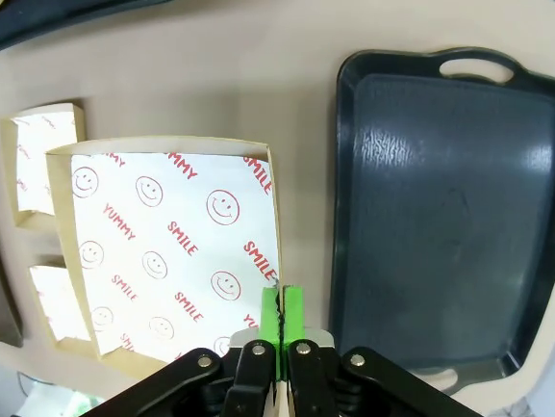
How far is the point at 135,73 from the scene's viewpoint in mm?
318

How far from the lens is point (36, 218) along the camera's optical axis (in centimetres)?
38.1

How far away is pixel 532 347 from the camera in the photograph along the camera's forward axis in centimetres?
38.6

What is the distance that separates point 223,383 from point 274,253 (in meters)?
0.070

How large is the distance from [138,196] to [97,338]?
113 mm

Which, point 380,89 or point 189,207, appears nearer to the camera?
point 189,207

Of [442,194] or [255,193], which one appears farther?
[442,194]

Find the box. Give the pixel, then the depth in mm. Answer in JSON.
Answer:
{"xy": [168, 244], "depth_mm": 162}

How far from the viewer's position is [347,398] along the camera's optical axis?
0.091 m

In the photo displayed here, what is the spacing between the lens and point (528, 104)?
29.4 centimetres

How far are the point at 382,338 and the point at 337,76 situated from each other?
299 millimetres

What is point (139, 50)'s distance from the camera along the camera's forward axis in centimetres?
31.0

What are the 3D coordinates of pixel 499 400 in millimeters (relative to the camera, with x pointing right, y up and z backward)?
(357, -306, -419)

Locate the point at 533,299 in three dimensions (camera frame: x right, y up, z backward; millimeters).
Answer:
(327, -114, -352)

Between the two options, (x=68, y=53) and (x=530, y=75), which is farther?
(x=68, y=53)

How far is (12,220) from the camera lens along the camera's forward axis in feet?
1.188

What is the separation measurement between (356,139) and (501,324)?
0.309 meters

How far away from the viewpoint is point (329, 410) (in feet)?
0.238
